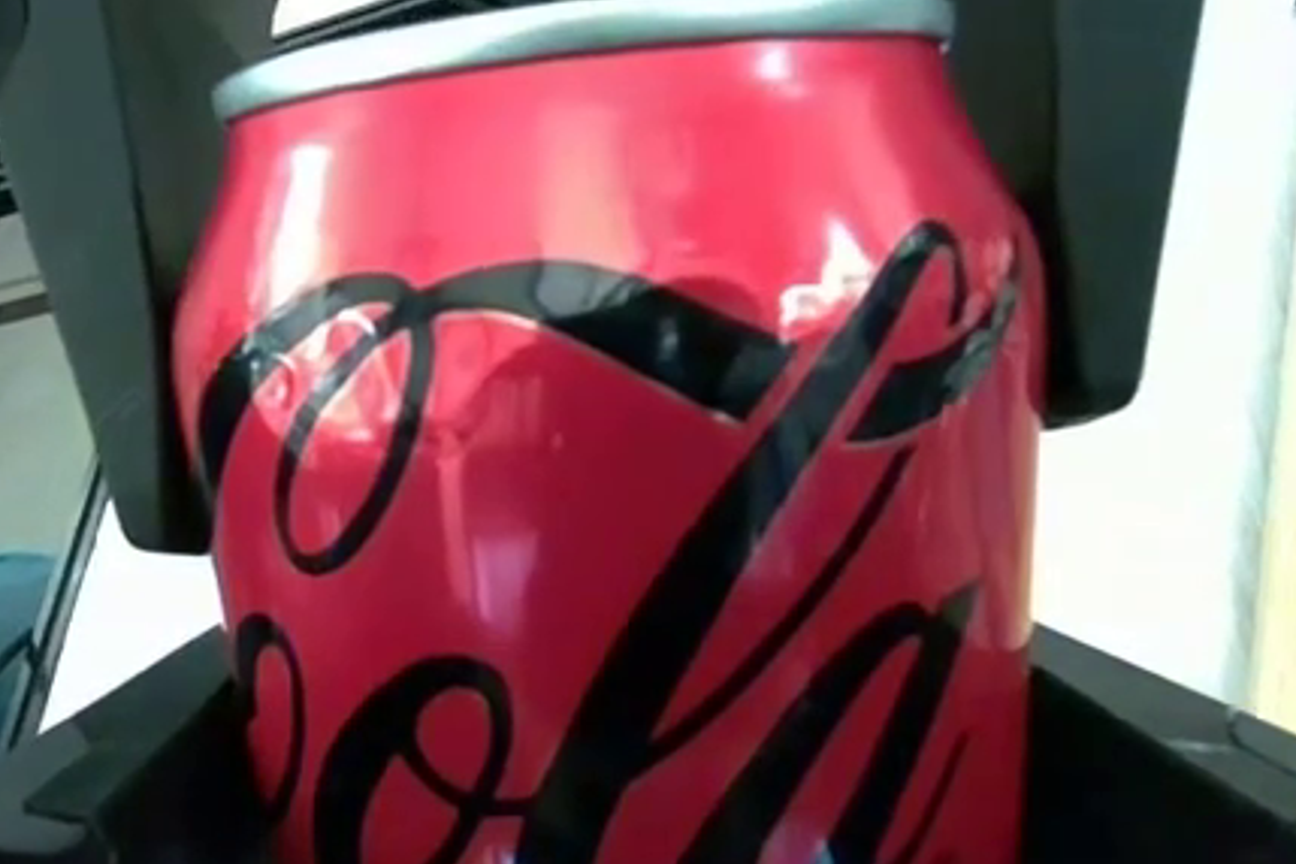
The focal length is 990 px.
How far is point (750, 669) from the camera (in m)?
0.07
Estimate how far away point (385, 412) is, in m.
0.07
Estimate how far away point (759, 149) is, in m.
0.06
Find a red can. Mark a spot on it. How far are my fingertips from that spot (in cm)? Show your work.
Where the fingertips would meet: at (621, 658), depth ≈ 10.9 cm
Red can: at (608, 327), depth ≈ 6.2 cm
Ahead = object depth - fingertip depth = 6.2 - 10.9 = -4.7 cm
Right of the fingertips ≈ -0.5 cm
Down from the fingertips ≈ -2.9 cm
Total distance = √(ahead² + right² + down²) = √((-4.7)² + (-0.5)² + (-2.9)²) = 5.5 cm
